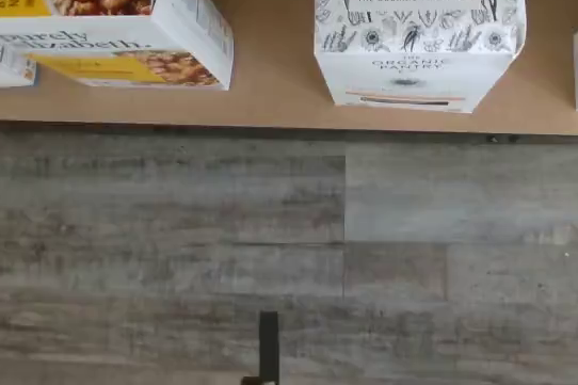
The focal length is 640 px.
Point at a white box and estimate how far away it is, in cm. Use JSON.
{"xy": [415, 33], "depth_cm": 37.9}
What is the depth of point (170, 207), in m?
0.64
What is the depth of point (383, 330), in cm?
60.5
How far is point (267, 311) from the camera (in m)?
0.62
